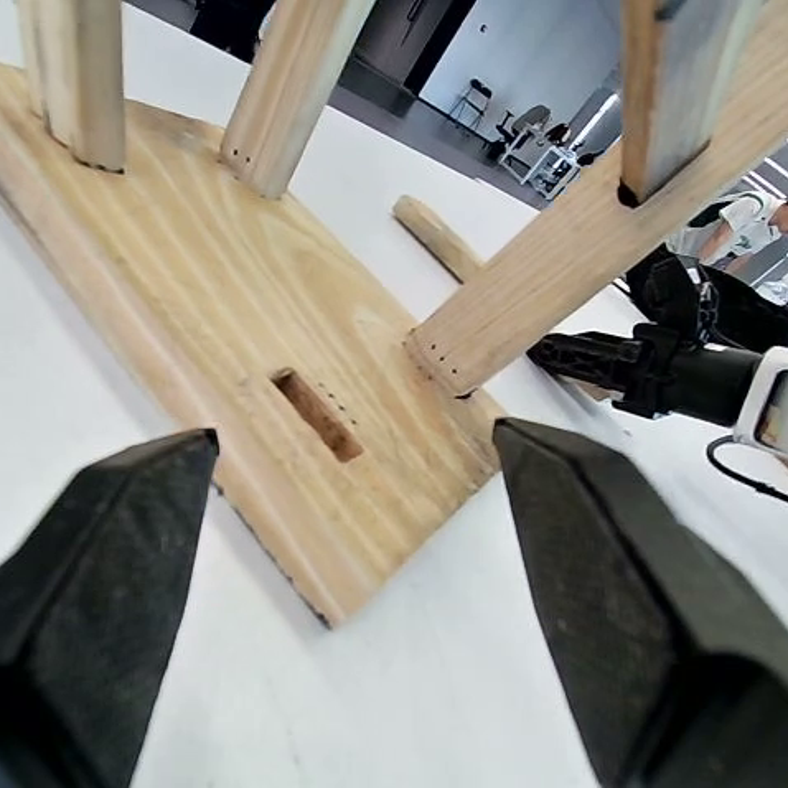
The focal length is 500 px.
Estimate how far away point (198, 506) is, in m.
0.093
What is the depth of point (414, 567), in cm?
18.2
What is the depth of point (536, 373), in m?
0.394
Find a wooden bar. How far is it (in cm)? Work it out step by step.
Location: (312, 33)
Opposite edges: (253, 66), (326, 100)
Apparent size = √((326 - 253)² + (100 - 66)²) = 81 px
Actual size ≈ 3.9 cm
Distance from the camera = focal length · actual size / apparent size = 500 · 3.9 / 81 = 24.1 cm
